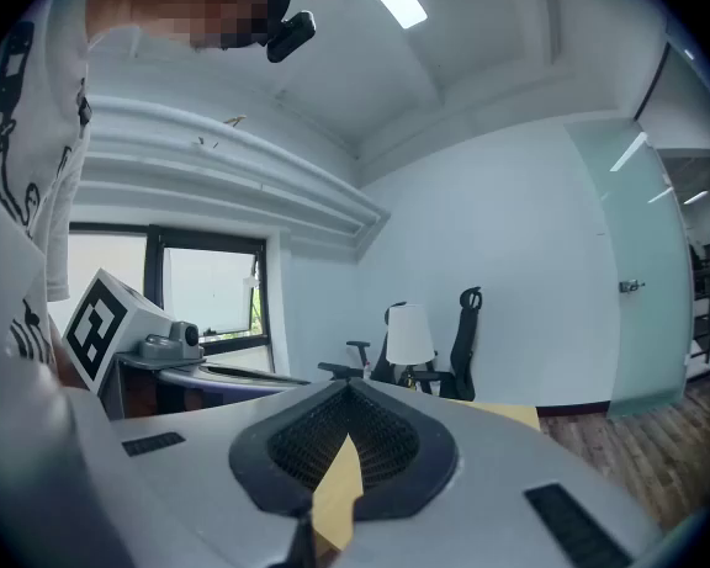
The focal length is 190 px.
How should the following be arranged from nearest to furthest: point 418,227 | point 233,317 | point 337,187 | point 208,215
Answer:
point 208,215 → point 337,187 → point 233,317 → point 418,227

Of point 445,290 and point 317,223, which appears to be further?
point 317,223

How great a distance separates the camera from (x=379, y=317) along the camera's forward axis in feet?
6.55

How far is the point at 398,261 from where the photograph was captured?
1.87 m

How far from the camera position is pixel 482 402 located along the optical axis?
1.27 meters

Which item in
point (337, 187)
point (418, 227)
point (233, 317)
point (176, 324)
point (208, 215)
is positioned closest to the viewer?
point (176, 324)

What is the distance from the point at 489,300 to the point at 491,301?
0.046ft

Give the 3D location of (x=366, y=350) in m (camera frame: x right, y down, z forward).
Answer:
(0.137, 0.764, 2.061)

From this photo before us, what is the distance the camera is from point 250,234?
1.45m

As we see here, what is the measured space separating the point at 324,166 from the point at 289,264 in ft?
4.12

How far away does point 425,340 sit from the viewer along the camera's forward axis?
21.62 inches

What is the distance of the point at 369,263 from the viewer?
2103 mm

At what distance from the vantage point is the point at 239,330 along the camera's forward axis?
1534 mm

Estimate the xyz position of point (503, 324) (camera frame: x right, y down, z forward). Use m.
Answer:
(1.176, 0.315, 1.241)

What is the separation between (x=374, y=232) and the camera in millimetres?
2076

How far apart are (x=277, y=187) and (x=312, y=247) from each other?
64.1 centimetres

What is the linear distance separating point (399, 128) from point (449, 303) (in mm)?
2145

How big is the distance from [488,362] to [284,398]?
1.76 m

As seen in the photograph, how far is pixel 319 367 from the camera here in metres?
1.29

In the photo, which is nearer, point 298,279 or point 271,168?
point 271,168

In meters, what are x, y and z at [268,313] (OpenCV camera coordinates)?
(-0.761, 0.259, 1.525)

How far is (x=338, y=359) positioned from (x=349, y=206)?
1.50m

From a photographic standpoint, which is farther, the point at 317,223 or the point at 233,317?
the point at 317,223
